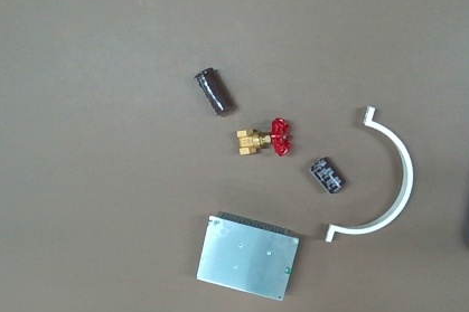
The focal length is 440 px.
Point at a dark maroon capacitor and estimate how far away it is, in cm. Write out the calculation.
Location: (207, 78)
Endpoints: (203, 70), (228, 112)
Size in pixels = sqrt((228 - 203)**2 + (112 - 70)**2) = 49 px
True size ~ 6.6 cm
Depth = focal length * true size / size in pixels = 440 * 6.6 / 49 = 59.3 cm
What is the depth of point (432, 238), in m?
0.63
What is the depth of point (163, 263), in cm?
66.6
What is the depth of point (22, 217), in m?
0.67
